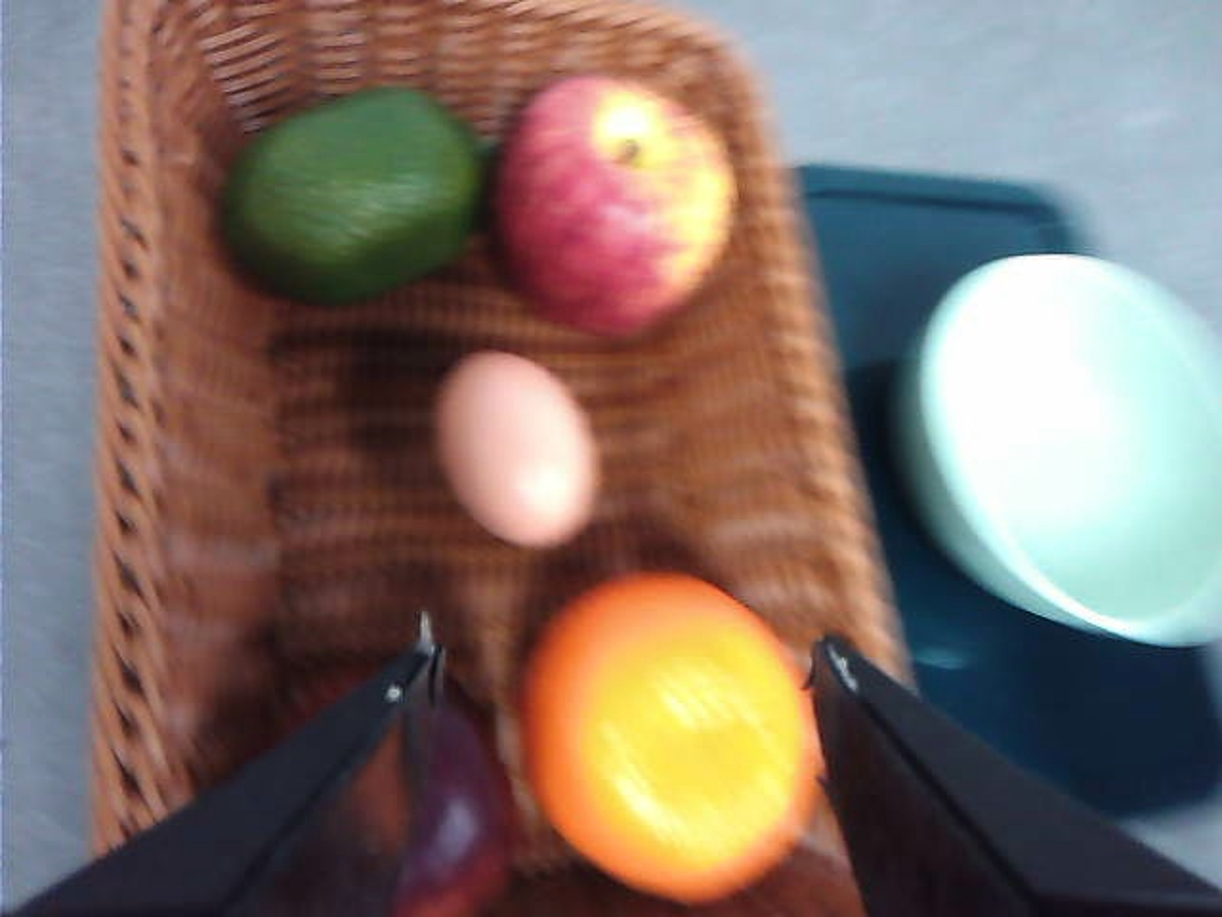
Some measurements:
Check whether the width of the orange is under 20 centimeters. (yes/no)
Yes

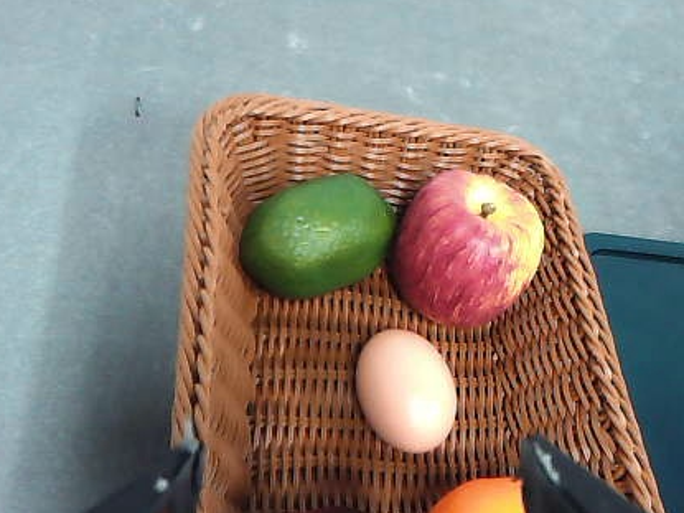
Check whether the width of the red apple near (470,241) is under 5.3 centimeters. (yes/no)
No

